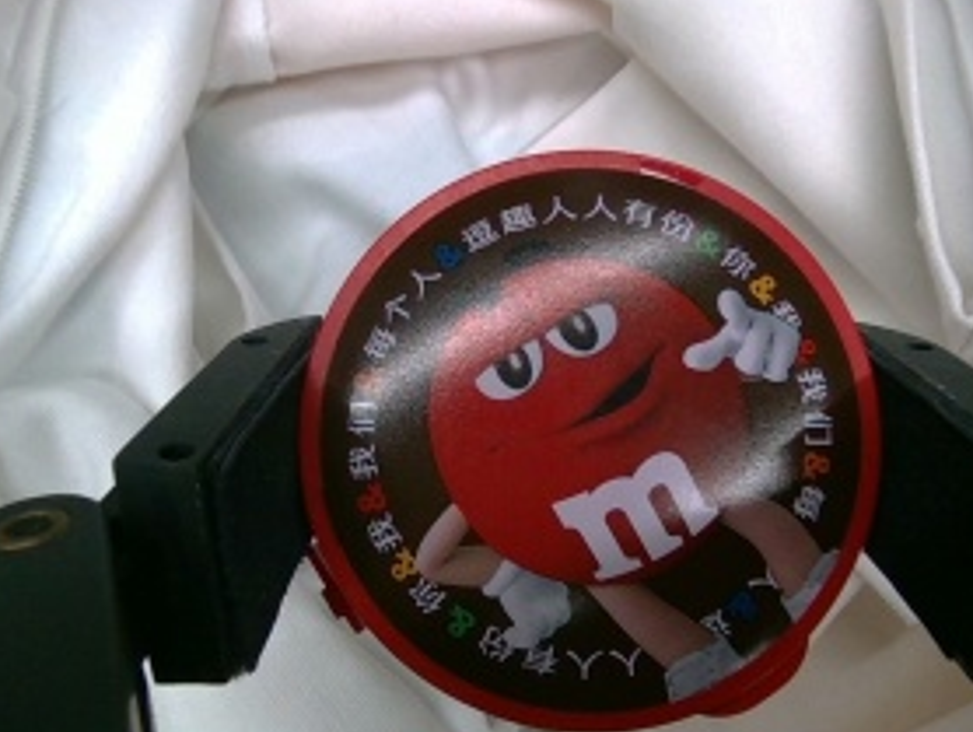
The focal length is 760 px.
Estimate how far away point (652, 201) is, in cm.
8.2
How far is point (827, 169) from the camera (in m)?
0.18
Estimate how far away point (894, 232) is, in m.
0.18
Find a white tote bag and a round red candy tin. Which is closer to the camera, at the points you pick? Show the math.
White tote bag: at (138, 134), depth ~ 16.4 cm
Round red candy tin: at (593, 408), depth ~ 8.0 cm
Compare the depths: 8.0 < 16.4
Answer: round red candy tin
